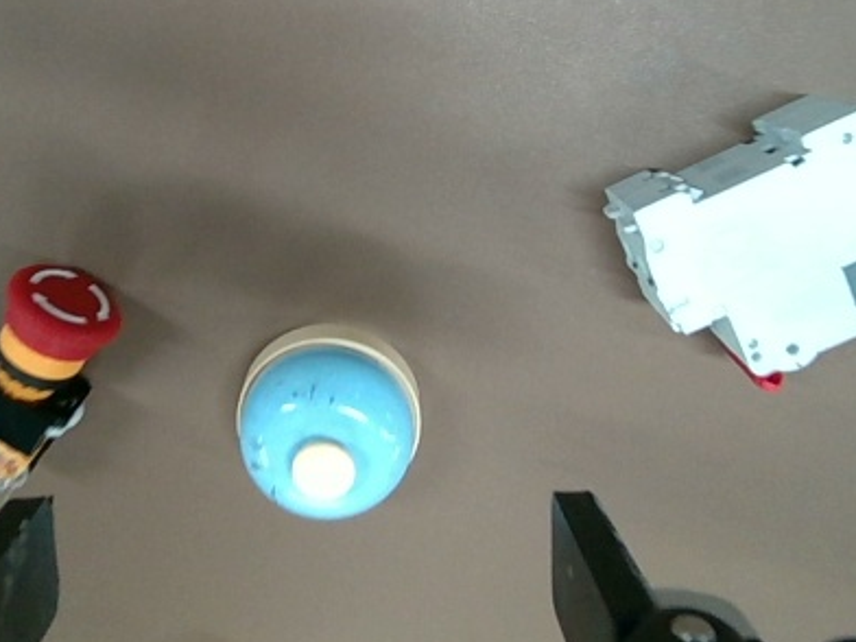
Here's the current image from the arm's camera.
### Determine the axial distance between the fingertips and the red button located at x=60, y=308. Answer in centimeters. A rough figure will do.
11 centimeters

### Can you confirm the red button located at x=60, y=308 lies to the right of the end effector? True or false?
false

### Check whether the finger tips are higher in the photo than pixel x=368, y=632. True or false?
true

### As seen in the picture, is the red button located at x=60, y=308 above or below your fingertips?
above

